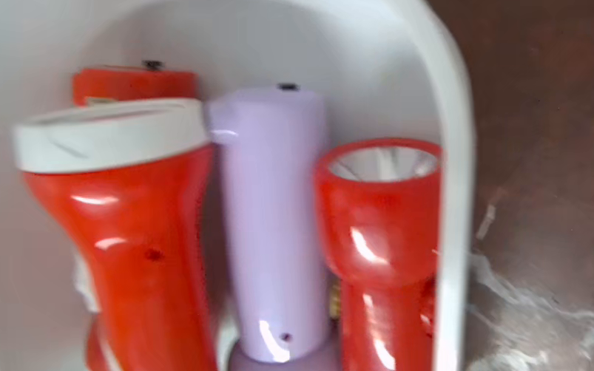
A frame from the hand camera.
Q: Estimate the distance that separates the spot at pixel <366, 329> and the spot at pixel <126, 335>. In mm, please. No need to be exact. Return JSON.
A: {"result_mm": 70}
Q: The spot at pixel <366, 329>: less than 100mm from camera? Return JSON.
A: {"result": false}
Q: Calculate the distance from the spot at pixel <191, 128> to the spot at pixel <225, 98>. In mm, please. No need to be exact. Return JSON.
A: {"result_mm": 18}
Q: Need depth of the spot at pixel <379, 242> from the camera. In mm, please. No need to be exact. Return JSON.
A: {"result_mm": 147}
Q: From the spot at pixel <7, 139>, how far is the spot at pixel <379, 242> in mm? No need to be exact. Return JSON.
A: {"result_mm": 128}
Q: Quick one: depth of the spot at pixel <409, 5> in mm? No need to be exact. Return JSON.
A: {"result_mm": 100}
Q: From the camera, how far is the spot at pixel <191, 128> in mm? No need to be exact. Return JSON.
A: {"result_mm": 159}
Q: How far away from the viewer does the spot at pixel <225, 98> sit in mm? No need to be exact. Return JSON.
A: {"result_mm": 172}
